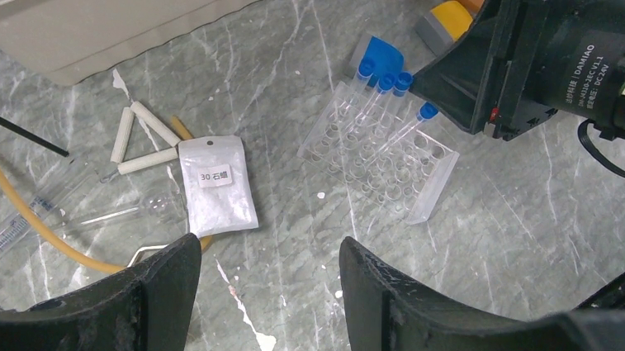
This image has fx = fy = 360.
Annotating this image, I draw a line starting at the white packet at (217, 186) and ending at the gripper. Does it head left or right?
Right.
Suppose the white triangle at (144, 139) moved straight down the image without any sideways drift. Would it end up in the right half of the frame?
No.
Which way, leftward or rightward in the camera's view, must the white triangle at (144, 139) be slid to knock into the tan rubber tube at (26, 211)?
Leftward.
After rotating the picture a whole turn, is the white packet at (217, 186) on the left or right of the tan rubber tube at (26, 211)?
Right.
